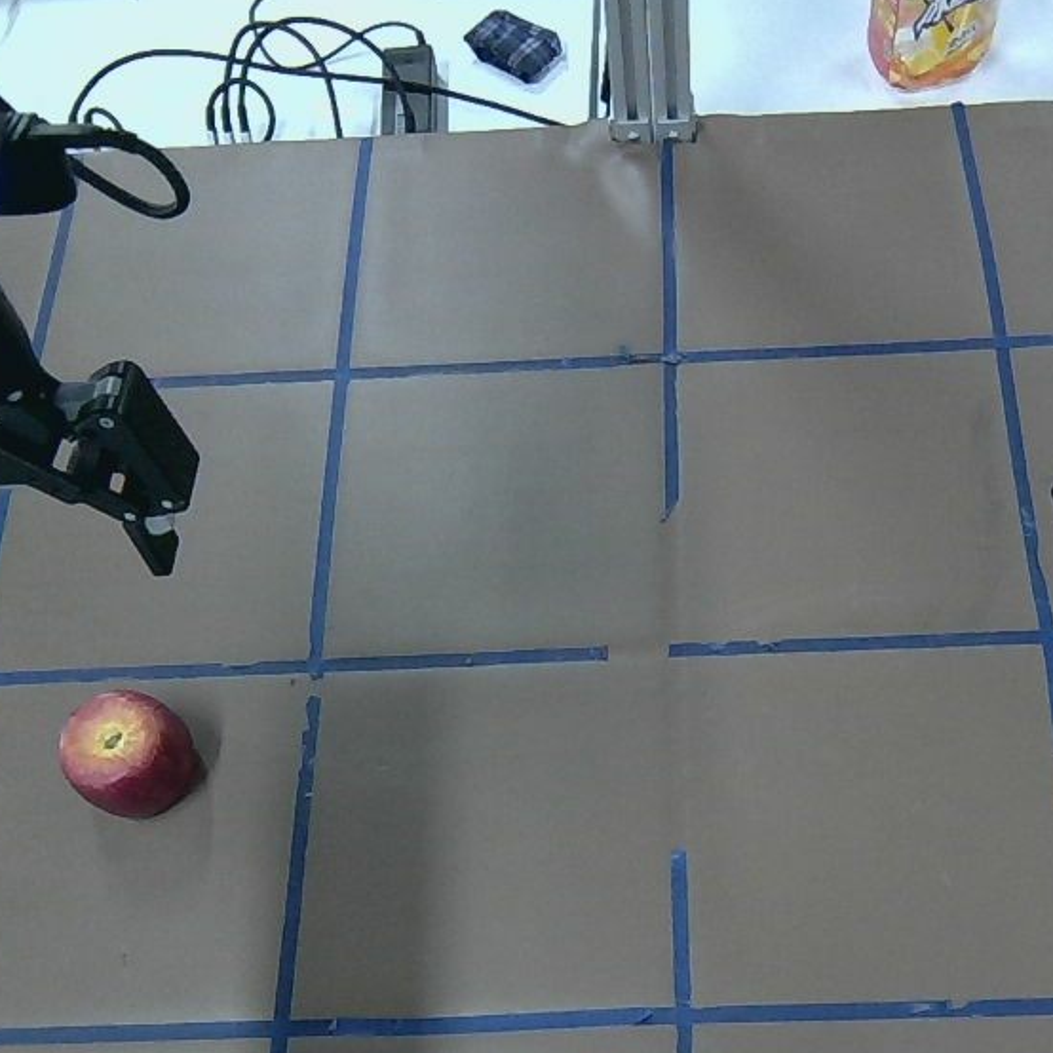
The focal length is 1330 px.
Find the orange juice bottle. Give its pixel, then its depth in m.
(915, 35), 1.140 m
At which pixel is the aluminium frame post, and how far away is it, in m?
(645, 31), 0.975 m
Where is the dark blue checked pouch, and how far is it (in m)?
(521, 48), 1.208 m
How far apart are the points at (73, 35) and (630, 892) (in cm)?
103.6
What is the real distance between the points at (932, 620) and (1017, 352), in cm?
23.2
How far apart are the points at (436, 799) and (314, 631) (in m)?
0.152
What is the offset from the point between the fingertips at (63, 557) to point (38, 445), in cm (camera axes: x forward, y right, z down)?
-7.8, 2.5, -3.6
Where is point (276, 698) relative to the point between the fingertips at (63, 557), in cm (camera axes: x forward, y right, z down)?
30.0, 1.1, 6.8
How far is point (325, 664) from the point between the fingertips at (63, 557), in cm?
31.6
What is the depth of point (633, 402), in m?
0.971
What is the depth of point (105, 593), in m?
0.930
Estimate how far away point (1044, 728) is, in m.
0.847
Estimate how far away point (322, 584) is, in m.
0.920
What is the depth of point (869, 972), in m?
0.792
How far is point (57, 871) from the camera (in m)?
0.842
